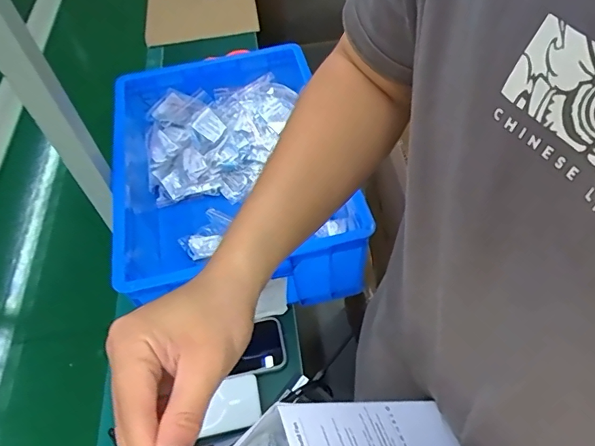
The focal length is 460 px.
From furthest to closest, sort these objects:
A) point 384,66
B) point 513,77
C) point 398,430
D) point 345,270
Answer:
point 345,270
point 384,66
point 398,430
point 513,77

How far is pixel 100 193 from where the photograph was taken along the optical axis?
1.065 metres

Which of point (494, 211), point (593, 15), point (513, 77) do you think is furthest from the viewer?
point (494, 211)

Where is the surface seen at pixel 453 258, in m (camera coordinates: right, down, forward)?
(0.090, 0.021, 0.265)

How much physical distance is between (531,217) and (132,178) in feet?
2.502

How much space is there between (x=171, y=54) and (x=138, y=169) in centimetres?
50.4

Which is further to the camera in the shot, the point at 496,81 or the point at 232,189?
the point at 232,189

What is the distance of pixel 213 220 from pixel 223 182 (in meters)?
0.105

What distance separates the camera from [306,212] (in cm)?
36.7

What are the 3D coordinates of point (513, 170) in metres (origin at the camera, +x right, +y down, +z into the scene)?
(0.102, -0.025, 0.217)

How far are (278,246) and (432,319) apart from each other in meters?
0.122

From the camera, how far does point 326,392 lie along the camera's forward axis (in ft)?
2.043

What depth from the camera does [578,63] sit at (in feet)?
0.589

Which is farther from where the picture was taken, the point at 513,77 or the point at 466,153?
the point at 466,153

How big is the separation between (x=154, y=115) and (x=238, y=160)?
0.635ft

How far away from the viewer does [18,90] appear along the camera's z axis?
0.677 m

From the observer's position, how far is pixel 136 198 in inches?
33.57

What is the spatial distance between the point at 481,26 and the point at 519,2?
0.068 ft

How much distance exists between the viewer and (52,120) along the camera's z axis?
31.07 inches

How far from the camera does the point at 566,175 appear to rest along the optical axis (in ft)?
0.639

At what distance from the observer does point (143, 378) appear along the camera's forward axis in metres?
0.247

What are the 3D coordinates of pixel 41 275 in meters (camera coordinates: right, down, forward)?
(-0.504, 0.104, 0.904)
